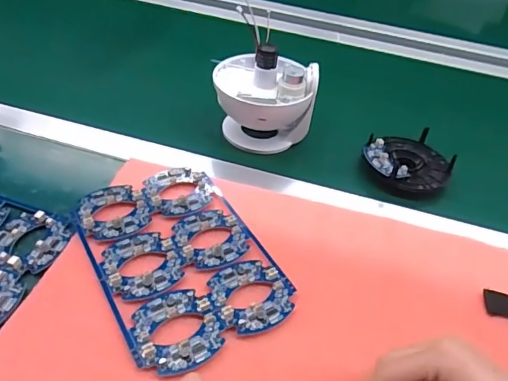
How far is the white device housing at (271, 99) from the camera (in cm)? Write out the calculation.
Endpoints: (262, 44), (262, 154)
Real size ≈ 13.2 cm
Apparent size = 154 − 44 = 110 px
Focal length ≈ 460 px
Distance = focal length × real size ÷ apparent size = 460 × 13.2 ÷ 110 = 55.2 cm
